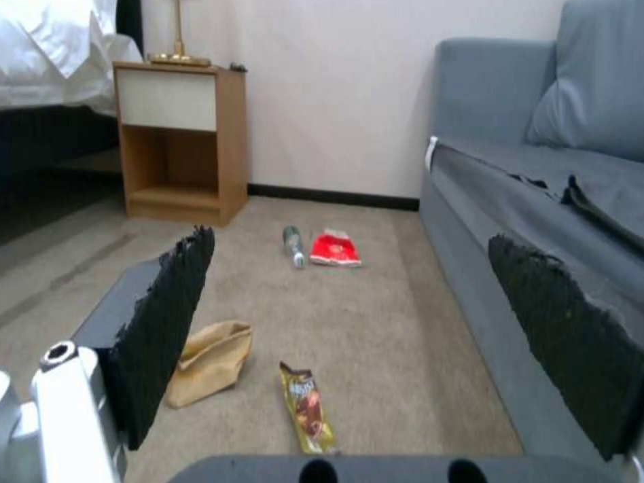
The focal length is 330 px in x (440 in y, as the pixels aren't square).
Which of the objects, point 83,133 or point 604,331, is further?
point 83,133

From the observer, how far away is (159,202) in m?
1.289

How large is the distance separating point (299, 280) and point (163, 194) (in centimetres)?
73.2

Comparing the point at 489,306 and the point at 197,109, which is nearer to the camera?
the point at 489,306

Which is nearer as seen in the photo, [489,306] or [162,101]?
[489,306]

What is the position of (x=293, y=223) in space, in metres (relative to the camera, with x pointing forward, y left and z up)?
(1.363, 0.116, 0.056)

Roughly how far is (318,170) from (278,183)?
206 millimetres

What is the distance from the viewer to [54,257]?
0.993 m

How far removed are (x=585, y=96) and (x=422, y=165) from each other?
62.8cm

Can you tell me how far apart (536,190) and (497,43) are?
90.7 centimetres

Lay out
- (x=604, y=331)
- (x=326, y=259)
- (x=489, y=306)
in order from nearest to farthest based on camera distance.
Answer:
(x=604, y=331)
(x=489, y=306)
(x=326, y=259)

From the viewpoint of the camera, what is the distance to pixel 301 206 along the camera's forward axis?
1.530m

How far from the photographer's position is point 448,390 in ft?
2.134

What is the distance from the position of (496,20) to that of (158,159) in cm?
152.6

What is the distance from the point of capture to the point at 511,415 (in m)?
0.579

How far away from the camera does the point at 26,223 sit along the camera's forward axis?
1188 millimetres

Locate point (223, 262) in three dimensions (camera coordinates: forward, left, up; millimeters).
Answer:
(1044, 313, -50)

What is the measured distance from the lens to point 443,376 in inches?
26.68

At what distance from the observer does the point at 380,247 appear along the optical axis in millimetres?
1205

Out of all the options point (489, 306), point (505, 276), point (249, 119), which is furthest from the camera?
point (249, 119)

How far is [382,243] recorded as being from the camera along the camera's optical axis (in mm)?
1240

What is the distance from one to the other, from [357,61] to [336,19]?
0.535 feet

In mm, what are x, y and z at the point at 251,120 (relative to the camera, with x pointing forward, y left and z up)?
(1573, 339, 433)
